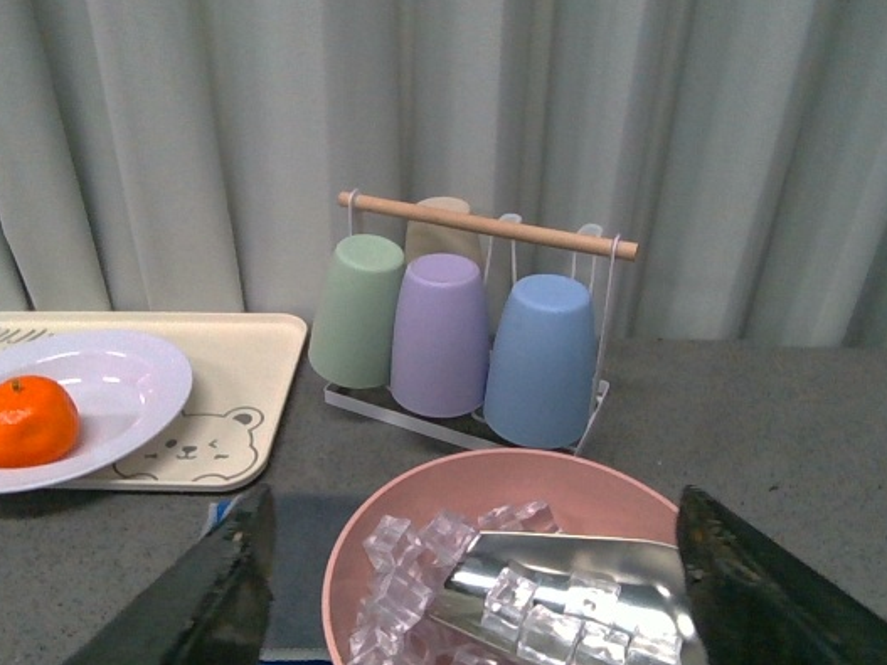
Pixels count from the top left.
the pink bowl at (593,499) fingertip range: 31.6 cm.
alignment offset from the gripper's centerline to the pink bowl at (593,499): 10.0 cm right; 20.2 cm down.
